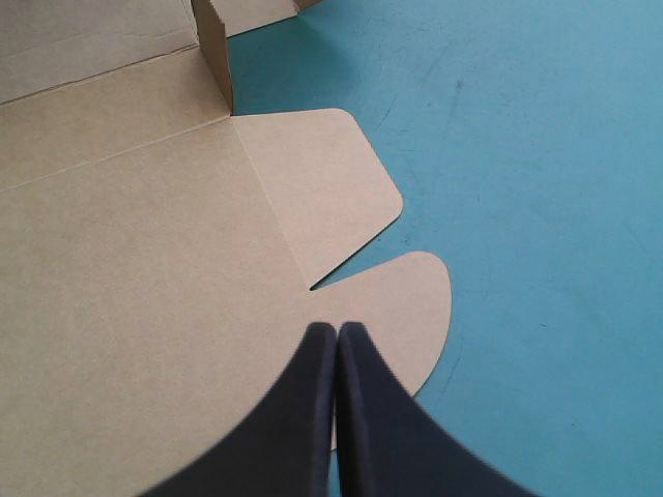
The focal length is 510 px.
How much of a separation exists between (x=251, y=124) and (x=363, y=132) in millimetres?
96

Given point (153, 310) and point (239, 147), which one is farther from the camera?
point (239, 147)

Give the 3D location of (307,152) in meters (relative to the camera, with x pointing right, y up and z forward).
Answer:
(-0.019, 0.060, 0.426)

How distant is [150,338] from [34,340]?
0.254 feet

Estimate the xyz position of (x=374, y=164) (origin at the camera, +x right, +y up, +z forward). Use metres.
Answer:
(0.036, 0.050, 0.419)

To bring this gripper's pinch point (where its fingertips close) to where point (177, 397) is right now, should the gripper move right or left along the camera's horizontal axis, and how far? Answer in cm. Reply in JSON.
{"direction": "left", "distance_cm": 9.8}

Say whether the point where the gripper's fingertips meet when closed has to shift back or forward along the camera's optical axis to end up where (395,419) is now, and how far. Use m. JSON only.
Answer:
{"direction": "back", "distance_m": 0.043}

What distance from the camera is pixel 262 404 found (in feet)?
0.275

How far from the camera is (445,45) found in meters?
0.489

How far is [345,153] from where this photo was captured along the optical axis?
0.425 m

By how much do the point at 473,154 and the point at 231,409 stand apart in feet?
0.887

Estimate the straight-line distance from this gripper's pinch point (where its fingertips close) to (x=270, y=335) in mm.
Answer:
232

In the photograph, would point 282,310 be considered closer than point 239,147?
Yes

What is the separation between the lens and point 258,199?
40.3 cm

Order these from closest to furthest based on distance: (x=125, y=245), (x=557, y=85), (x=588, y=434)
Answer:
(x=588, y=434), (x=125, y=245), (x=557, y=85)

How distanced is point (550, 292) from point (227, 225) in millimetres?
240

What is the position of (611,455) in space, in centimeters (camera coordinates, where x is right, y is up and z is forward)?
(16.9, -13.9, 31.0)

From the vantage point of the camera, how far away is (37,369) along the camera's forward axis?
1.104 ft

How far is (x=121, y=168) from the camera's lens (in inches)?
16.45

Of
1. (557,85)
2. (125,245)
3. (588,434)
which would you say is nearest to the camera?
(588,434)

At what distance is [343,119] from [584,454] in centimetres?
30.0

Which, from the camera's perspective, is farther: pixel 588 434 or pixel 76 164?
pixel 76 164

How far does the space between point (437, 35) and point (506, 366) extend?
1.040 ft

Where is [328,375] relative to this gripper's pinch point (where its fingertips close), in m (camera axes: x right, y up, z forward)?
(-0.002, 0.004, -0.028)

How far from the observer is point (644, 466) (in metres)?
0.307

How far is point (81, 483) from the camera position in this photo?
0.304 meters

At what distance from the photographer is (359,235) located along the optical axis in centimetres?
38.5
